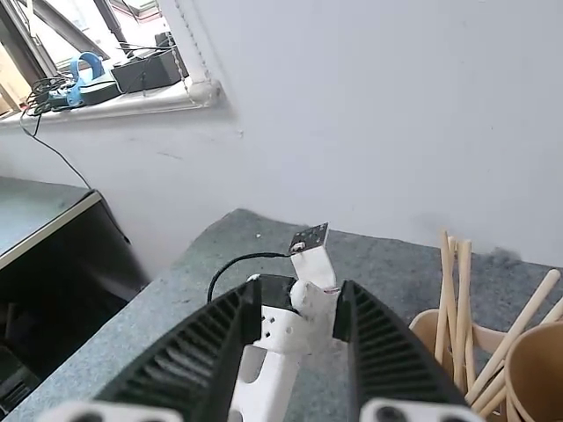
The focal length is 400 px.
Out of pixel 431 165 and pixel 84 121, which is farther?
pixel 84 121

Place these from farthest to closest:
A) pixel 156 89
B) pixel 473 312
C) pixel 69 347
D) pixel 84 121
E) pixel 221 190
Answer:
pixel 69 347 → pixel 84 121 → pixel 221 190 → pixel 156 89 → pixel 473 312

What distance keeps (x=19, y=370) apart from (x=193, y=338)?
5.870 feet

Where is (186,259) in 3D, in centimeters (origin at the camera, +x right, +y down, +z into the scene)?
(-19.4, 9.0, 73.6)

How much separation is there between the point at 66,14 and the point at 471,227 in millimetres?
1329

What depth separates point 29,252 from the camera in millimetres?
1265

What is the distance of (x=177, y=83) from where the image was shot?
25.92 inches

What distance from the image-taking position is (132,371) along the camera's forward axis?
8.5 centimetres

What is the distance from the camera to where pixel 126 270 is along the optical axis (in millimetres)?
1419

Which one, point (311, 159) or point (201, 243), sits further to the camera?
point (201, 243)

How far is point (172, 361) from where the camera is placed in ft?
0.29

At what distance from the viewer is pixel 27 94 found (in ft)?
3.81

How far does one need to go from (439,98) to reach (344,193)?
206 millimetres

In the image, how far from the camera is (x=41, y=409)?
556 mm

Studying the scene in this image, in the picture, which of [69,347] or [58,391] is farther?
[69,347]

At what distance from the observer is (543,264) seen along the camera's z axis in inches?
18.76

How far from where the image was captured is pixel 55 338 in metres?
1.56

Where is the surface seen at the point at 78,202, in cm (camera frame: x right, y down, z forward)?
(-61.1, -2.6, 115.0)

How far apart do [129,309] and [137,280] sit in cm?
83.4

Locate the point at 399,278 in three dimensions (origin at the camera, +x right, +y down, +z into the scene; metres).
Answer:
(0.148, 0.091, 0.538)

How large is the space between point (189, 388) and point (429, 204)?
0.48m

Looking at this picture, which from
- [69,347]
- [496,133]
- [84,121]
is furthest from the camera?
[69,347]

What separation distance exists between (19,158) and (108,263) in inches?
18.88
